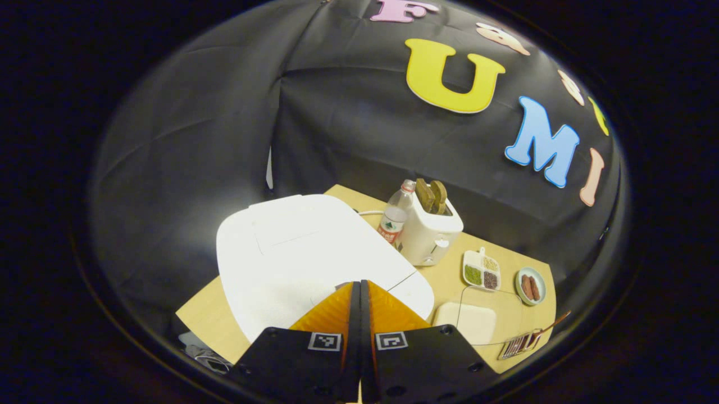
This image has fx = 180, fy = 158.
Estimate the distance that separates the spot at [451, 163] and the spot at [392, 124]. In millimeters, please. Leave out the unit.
260
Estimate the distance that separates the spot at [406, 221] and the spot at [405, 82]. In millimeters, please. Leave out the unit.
528
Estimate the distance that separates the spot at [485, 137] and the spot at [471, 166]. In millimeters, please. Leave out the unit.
138
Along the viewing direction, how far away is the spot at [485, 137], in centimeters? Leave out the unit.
45.8
